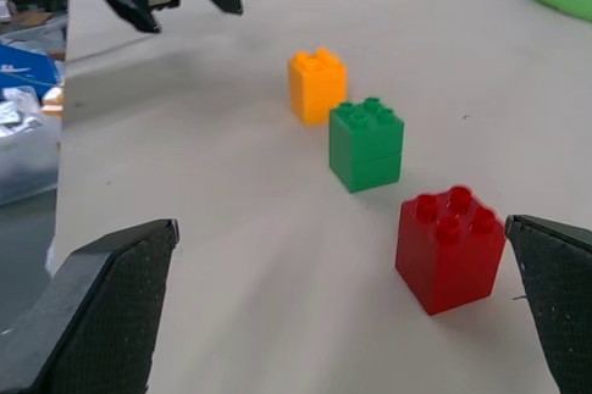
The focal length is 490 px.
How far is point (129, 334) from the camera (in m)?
0.077
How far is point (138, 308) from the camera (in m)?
0.080
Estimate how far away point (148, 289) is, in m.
0.084
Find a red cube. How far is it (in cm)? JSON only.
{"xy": [449, 237], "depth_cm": 17.8}
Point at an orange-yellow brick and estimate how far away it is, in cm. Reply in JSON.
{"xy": [317, 76], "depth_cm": 31.1}
